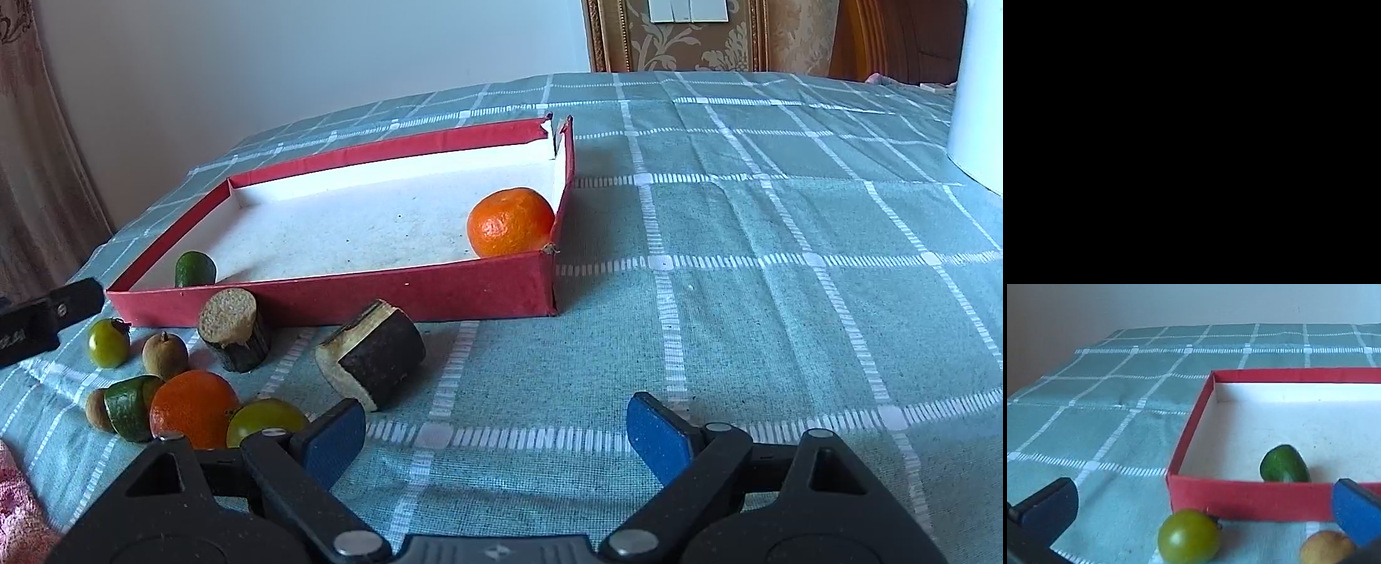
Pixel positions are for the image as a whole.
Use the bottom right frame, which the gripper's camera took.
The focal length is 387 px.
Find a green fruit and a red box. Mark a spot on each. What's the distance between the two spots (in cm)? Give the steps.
Green fruit: at (1285, 465), depth ≈ 23.8 cm
Red box: at (1248, 500), depth ≈ 22.3 cm
Gap in the image plane ≈ 3.1 cm
Depth gap = 23.8 - 22.3 = 1.5 cm
Straight-line distance = √(gap in the image plane² + depth gap²) = √(3.1² + 1.5²) = 3.4 cm
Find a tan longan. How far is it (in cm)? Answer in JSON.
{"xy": [1326, 551], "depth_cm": 17.8}
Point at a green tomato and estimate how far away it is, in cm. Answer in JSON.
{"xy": [1188, 537], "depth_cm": 19.4}
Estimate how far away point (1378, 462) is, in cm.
27.5
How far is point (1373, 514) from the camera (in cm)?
10.4
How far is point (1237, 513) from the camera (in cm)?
23.0
